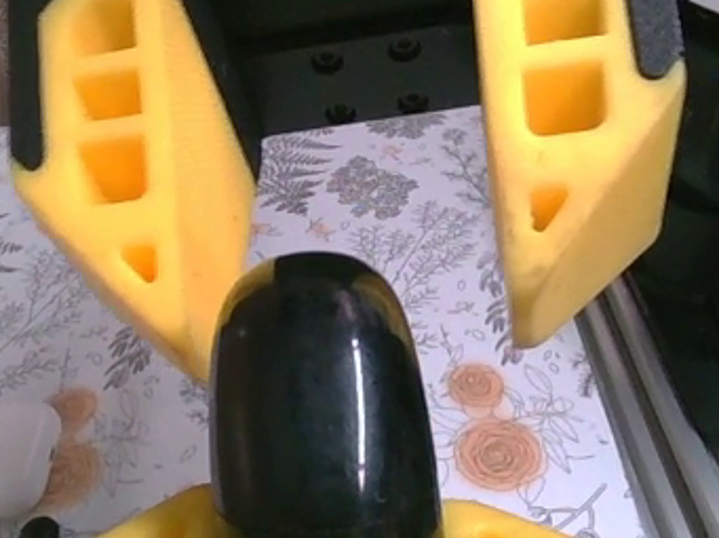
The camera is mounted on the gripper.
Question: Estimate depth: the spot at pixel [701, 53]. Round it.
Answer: 34 cm

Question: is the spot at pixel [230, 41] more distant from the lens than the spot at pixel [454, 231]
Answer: No

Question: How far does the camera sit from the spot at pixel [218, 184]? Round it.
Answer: 14 cm

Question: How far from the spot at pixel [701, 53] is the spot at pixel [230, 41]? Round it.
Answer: 25 cm

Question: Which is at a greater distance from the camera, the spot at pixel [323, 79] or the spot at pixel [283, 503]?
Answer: The spot at pixel [323, 79]

